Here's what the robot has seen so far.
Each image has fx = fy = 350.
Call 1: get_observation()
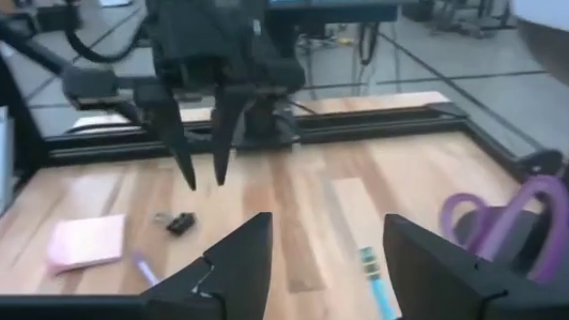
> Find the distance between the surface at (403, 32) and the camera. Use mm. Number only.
4491
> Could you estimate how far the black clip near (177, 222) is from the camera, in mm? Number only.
435
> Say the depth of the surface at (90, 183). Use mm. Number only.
521
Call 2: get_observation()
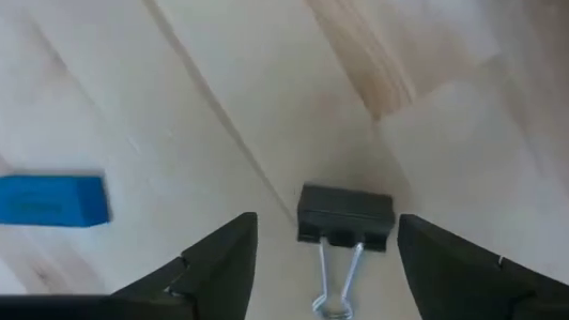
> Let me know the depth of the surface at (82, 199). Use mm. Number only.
141
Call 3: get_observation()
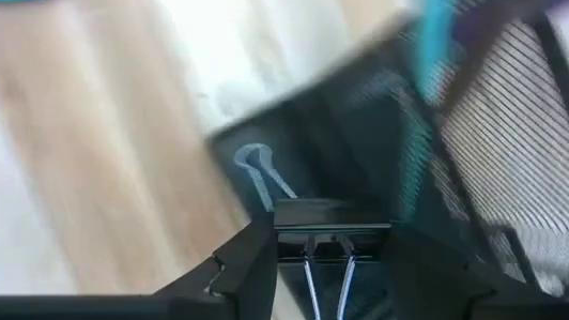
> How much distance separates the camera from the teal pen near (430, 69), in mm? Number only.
108
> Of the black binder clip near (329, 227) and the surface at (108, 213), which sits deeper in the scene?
surface at (108, 213)
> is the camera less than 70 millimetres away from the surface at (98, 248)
No
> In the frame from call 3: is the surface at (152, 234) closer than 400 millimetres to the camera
Yes
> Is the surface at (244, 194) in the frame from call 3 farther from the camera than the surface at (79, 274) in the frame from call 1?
No
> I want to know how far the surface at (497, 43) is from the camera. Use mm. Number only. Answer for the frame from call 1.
3999
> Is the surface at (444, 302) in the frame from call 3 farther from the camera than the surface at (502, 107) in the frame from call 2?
No
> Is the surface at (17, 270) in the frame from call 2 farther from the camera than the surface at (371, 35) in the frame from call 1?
No
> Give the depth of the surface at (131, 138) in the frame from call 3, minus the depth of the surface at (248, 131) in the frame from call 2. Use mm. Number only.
39
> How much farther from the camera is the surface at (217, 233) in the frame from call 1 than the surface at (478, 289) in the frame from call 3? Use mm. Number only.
368
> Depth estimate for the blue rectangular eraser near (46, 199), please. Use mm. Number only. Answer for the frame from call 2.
144
